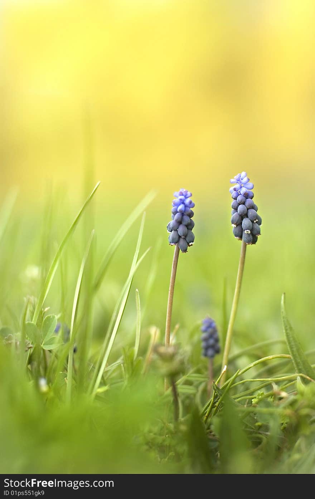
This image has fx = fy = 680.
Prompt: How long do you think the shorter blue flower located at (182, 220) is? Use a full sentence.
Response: The maximum extent of the shorter blue flower located at (182, 220) is roughly 3.1 centimetres.

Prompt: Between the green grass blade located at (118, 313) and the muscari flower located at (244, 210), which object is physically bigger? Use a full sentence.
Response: In actual size, the bigger of the green grass blade located at (118, 313) and the muscari flower located at (244, 210) is the green grass blade.

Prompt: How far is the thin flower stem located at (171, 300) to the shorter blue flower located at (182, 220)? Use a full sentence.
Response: The segment joining the thin flower stem located at (171, 300) and the shorter blue flower located at (182, 220) has a length of 4.1 centimetres.

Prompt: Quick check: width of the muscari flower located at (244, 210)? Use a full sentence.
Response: Measured across, the muscari flower located at (244, 210) comes to 1.4 centimetres.

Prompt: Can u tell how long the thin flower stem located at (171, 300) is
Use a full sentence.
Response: At its longest, the thin flower stem located at (171, 300) measures roughly 7.3 centimetres.

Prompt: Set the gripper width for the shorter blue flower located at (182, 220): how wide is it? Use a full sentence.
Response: The shorter blue flower located at (182, 220) is approximately 1.1 centimetres in width.

